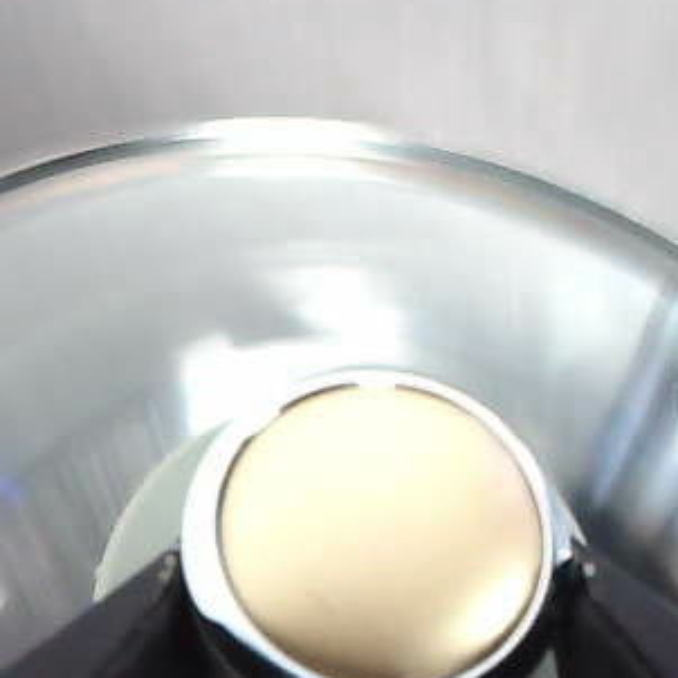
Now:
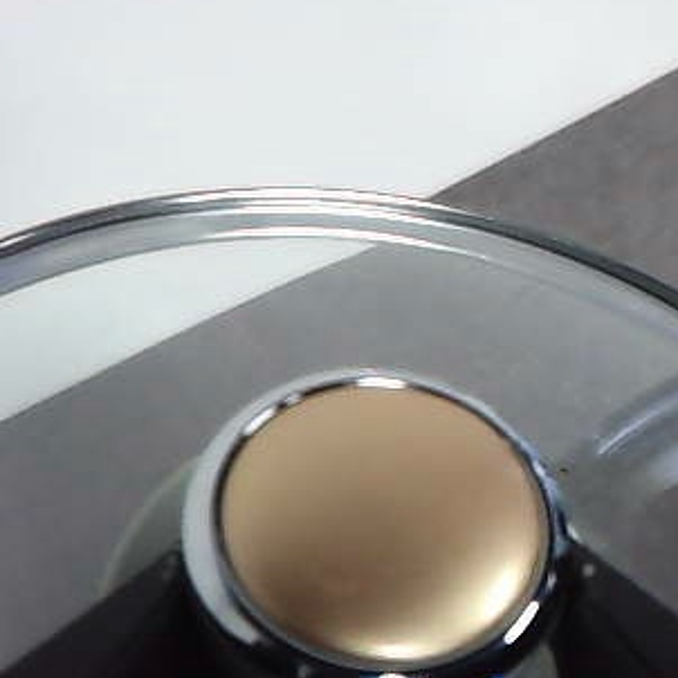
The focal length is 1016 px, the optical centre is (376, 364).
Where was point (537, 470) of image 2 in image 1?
moved
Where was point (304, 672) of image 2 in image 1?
moved
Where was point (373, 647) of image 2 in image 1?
moved
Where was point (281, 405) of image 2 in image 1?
moved
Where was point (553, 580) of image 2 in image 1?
on the gripper
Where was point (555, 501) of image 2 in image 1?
moved
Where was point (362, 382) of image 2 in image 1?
moved
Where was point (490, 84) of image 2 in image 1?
out of view
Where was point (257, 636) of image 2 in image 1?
moved
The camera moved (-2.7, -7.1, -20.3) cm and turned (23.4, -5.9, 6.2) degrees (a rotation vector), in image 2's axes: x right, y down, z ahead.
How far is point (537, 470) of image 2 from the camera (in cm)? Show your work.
Match in image 1: it moved, so can't triangulate
Depth ≈ 11.1 cm
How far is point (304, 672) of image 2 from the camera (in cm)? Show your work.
Match in image 1: it moved, so can't triangulate
Depth ≈ 9.4 cm
